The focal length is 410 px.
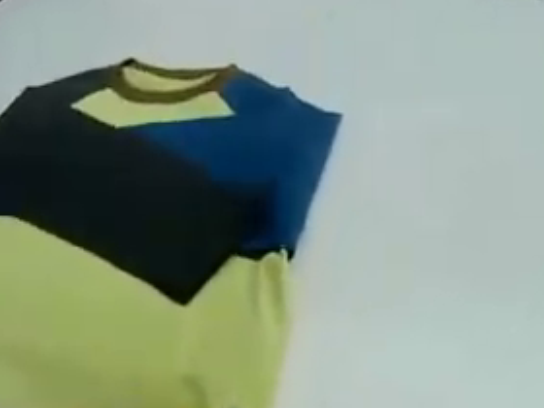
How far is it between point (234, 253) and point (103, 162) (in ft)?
0.468

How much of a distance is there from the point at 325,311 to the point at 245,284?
0.172ft

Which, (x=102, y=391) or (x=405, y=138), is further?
(x=405, y=138)

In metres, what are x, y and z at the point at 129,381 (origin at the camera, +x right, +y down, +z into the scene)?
(-0.074, 0.096, 0.196)

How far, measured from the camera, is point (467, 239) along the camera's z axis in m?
0.273

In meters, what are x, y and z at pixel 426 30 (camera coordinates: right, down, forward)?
(0.206, -0.223, 0.470)

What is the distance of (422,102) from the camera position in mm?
372

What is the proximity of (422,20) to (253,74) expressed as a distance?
273mm

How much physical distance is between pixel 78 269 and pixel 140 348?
7.8cm

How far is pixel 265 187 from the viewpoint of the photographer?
298mm

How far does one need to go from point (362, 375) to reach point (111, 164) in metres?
0.248

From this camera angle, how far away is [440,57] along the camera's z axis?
0.428 m

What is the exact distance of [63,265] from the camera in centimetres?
25.7

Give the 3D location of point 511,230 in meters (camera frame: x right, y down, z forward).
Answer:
(0.187, 0.016, 0.278)

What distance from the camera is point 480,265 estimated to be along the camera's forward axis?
0.852ft

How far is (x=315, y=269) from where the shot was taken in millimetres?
259

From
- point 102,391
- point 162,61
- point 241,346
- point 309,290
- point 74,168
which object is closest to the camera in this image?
point 102,391

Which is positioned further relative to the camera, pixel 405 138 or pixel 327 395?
pixel 405 138

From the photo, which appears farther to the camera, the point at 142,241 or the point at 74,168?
the point at 74,168

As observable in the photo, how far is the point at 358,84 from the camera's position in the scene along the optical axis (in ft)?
1.271

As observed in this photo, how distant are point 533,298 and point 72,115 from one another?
0.426m

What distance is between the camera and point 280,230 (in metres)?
0.272

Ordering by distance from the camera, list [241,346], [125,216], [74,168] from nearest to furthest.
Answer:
1. [241,346]
2. [125,216]
3. [74,168]
